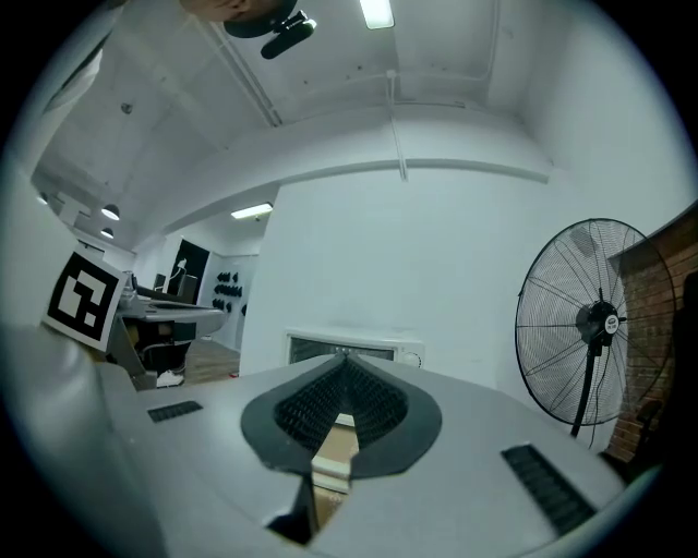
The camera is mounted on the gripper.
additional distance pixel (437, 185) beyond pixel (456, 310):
19 cm
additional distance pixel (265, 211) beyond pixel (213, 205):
135 cm
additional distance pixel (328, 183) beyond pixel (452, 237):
33 cm
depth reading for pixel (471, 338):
66 cm
